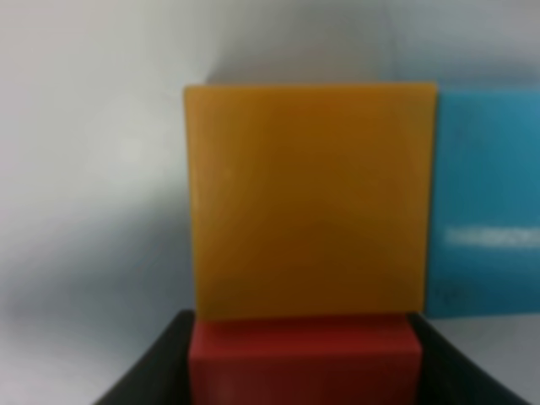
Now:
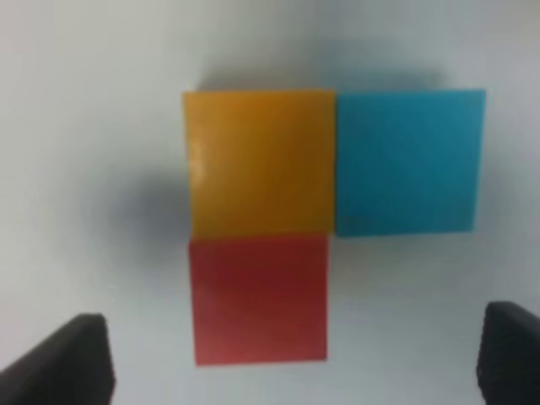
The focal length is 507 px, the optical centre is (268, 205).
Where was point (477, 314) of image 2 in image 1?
out of view
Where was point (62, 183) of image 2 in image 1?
out of view
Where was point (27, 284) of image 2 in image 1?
out of view
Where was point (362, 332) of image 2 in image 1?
hidden
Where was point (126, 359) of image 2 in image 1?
out of view
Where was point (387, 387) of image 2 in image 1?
out of view
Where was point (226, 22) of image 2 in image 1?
out of view
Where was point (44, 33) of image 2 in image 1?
out of view
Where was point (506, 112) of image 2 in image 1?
out of view
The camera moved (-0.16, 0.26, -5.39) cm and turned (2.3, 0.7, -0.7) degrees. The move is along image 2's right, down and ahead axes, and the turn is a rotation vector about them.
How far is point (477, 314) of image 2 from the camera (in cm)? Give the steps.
In image 1: out of view, so can't triangulate
Depth by eye ≈ 18.2 cm
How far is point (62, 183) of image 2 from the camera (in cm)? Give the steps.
In image 1: out of view, so can't triangulate
Depth by eye ≈ 16.8 cm
